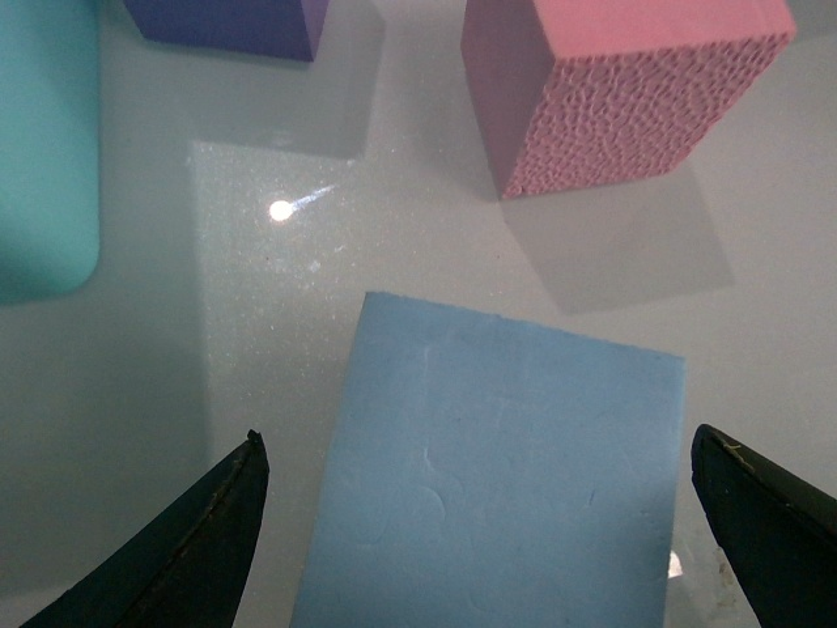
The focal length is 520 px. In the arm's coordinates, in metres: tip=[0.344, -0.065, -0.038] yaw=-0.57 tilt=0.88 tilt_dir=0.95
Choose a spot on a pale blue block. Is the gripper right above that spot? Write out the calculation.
Pale blue block: pixel (501, 480)
Spot straight below the gripper: (464, 431)
Gap right in the image ≈ 0.003 m
Gap up in the image ≈ -0.011 m
Image right, in the arm's axes = (cos(yaw), sin(yaw)) = (cos(-0.57), sin(-0.57)) = (0.842, -0.540)
Image up, in the arm's axes = (-sin(yaw), cos(yaw)) = (0.540, 0.842)
Move = gap right · image right + gap up · image up = 0.003 · (0.842, -0.540) + (-0.011) · (0.540, 0.842) = (-0.003, -0.011) m
New position = tip + move = (0.344, -0.065) + (-0.003, -0.011) = (0.341, -0.076) m
Distance to move = √((-0.003)² + (-0.011)²) = 0.011 m
Lined up (within 0.02 m)? 0.011 < 0.02, so yes
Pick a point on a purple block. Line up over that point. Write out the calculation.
Purple block: pixel (283, 29)
Spot straight below the gripper: (464, 431)
Gap right in the image ≈ -0.053 m
Gap up in the image ≈ 0.130 m
Image right, in the arm's axes = (cos(yaw), sin(yaw)) = (cos(-0.57), sin(-0.57)) = (0.842, -0.540)
Image up, in the arm's axes = (-sin(yaw), cos(yaw)) = (0.540, 0.842)
Move = gap right · image right + gap up · image up = -0.053 · (0.842, -0.540) + 0.130 · (0.540, 0.842) = (0.026, 0.138) m
New position = tip + move = (0.344, -0.065) + (0.026, 0.138) = (0.370, 0.073) m
Distance to move = √(0.026² + 0.138²) = 0.140 m
Lined up before moving (within 0.02 m)? 0.140 ≥ 0.02, so no
